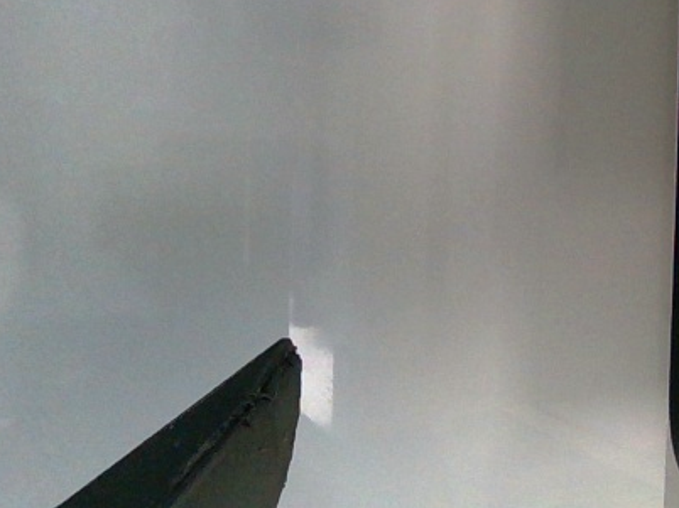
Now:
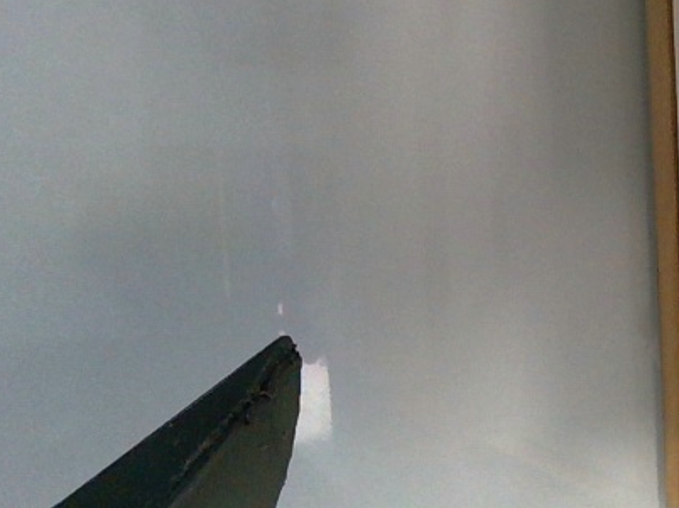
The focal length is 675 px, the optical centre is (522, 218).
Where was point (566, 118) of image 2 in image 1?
[638, 175]
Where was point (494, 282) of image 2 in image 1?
[567, 305]
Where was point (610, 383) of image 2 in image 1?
[652, 405]
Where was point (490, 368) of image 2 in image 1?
[557, 377]
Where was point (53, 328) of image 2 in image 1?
[246, 299]
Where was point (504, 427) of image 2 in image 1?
[562, 429]
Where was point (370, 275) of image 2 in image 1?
[473, 287]
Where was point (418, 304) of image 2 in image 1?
[506, 316]
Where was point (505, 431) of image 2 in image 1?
[563, 432]
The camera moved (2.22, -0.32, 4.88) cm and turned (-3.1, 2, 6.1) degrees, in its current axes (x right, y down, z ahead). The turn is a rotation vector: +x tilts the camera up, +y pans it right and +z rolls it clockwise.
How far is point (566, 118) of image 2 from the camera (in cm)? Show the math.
Same point in image 1: (638, 175)
Lens distortion: small
Corrected for the turn = (638, 175) rotated by (3.1, -2, -6.1) degrees = (607, 128)
Disparity in x = 607 - 566 = 41 px
Pixels from centre = 607 - 522 = 85 px
Depth = (focal length · move right - pixels from centre · move ahead) / disparity = (675 · 2.22 - 85 · 4.88) / 41 = (1498.5 - 414.8) / 41 = 1083.7 / 41 = 26.4 cm
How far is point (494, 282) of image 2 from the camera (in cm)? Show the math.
Same point in image 1: (567, 305)
Lens distortion: small
Corrected for the turn = (567, 305) rotated by (3.1, -2, -6.1) degrees = (550, 264)
Disparity in x = 550 - 494 = 56 px
Pixels from centre = 550 - 522 = 28 px
Depth = (focal length · move right - pixels from centre · move ahead) / disparity = (675 · 2.22 - 28 · 4.88) / 56 = (1498.5 - 136.64) / 56 = 1361.86 / 56 = 24.3 cm
